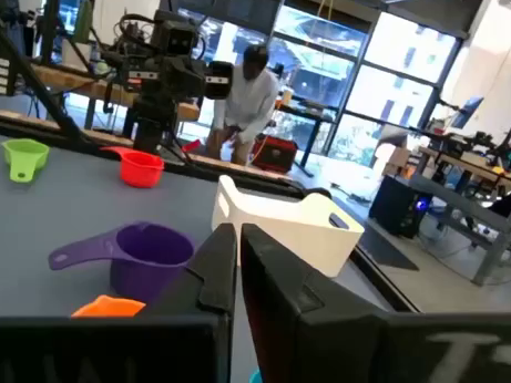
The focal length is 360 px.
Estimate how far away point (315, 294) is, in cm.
6.4
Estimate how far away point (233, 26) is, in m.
4.504
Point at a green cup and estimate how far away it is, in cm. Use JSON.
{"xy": [33, 156], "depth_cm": 54.1}
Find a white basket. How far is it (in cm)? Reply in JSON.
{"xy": [322, 242], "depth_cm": 47.2}
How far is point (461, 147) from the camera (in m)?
3.447
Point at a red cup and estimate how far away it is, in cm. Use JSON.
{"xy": [142, 165], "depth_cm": 61.5}
